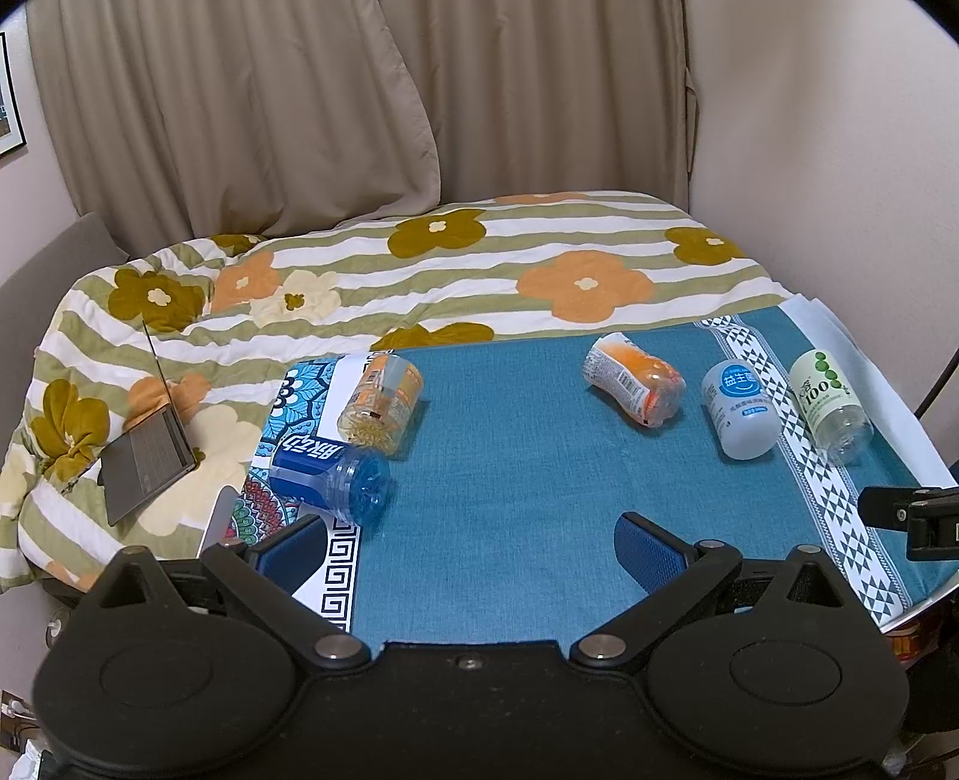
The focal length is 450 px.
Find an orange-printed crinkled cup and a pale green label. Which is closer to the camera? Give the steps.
Orange-printed crinkled cup: pixel (636, 380), depth ≈ 36.9 cm
Pale green label: pixel (829, 398), depth ≈ 31.9 cm
Comparison: 31.9 < 36.9
Answer: pale green label
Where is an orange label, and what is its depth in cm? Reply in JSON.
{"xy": [381, 401], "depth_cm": 38.2}
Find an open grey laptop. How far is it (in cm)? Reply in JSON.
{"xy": [147, 462], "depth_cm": 68.9}
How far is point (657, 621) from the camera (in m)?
0.07
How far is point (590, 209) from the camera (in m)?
1.17
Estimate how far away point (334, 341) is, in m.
0.89
